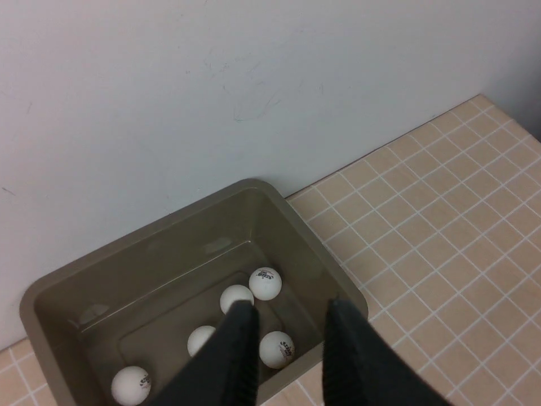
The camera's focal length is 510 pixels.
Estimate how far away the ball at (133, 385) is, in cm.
52.3
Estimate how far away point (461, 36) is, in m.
0.692
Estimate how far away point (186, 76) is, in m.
0.445
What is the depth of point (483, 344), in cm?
62.2
